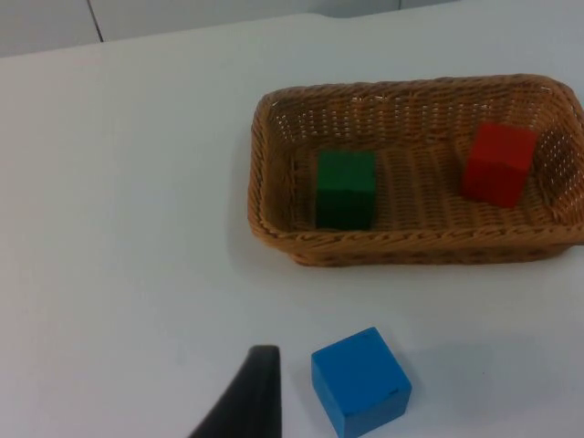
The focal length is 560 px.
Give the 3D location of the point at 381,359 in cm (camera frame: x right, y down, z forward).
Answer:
(5.7, 8.7, 37.3)

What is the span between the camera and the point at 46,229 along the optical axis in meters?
0.521

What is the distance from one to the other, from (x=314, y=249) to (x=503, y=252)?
0.526ft

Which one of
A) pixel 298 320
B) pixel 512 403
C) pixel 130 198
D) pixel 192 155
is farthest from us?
pixel 192 155

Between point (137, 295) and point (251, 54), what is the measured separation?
359 mm

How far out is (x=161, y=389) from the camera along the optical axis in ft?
1.370

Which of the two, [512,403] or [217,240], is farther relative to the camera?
[217,240]

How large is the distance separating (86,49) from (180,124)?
20.2cm

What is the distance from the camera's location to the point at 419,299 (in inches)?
18.08

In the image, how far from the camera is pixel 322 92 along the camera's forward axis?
537mm

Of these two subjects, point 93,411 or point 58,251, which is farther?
point 58,251

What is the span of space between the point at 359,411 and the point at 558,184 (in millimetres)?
289

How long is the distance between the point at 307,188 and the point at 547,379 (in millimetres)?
256

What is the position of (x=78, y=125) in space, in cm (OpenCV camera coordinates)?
(-23.7, -11.3, 61.5)

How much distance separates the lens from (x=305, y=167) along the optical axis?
547 millimetres

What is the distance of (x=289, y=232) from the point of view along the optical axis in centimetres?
49.2

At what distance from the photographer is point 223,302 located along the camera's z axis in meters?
0.464

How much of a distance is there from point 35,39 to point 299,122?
1.235 feet

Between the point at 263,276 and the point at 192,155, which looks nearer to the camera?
the point at 263,276

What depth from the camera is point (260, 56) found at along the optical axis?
2.260 ft

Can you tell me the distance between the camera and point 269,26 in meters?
0.731

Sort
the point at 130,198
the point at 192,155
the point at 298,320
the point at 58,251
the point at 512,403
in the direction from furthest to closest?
1. the point at 192,155
2. the point at 130,198
3. the point at 58,251
4. the point at 298,320
5. the point at 512,403

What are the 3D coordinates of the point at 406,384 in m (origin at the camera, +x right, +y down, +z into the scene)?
(0.071, 0.100, 0.362)
